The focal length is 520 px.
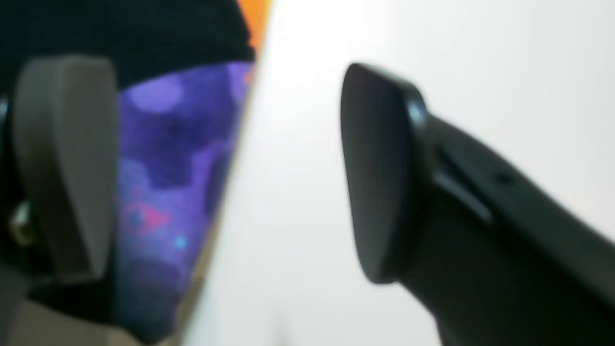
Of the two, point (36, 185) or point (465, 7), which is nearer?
point (36, 185)

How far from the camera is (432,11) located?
212 millimetres

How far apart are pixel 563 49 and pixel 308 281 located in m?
0.140

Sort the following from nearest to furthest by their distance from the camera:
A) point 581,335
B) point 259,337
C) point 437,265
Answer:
point 581,335 → point 437,265 → point 259,337

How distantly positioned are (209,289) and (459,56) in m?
0.130

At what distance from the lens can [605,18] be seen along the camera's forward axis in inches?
9.10

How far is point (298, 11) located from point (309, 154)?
0.183 feet

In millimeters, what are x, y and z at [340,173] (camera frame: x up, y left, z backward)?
(0, -11, -190)

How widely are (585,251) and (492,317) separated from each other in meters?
0.016

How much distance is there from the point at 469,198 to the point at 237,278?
11.2 centimetres

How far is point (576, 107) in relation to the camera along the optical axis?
0.721 feet

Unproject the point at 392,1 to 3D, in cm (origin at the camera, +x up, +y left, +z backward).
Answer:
(6.8, -3.2, -20.9)

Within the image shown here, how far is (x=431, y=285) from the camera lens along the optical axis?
9.0cm

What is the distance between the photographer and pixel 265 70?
19.0cm

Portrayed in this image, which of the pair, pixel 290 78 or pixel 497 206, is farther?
pixel 290 78

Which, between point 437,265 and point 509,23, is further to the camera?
point 509,23

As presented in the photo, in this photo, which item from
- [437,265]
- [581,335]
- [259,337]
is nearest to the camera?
[581,335]

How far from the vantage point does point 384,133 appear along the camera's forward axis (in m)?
0.093

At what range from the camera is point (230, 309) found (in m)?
0.173

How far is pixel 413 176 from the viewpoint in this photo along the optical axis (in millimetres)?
85

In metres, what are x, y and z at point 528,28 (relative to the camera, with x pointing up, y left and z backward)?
(0.058, -0.087, -0.221)

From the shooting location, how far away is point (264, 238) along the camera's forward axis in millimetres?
180

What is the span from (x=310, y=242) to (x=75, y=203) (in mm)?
111
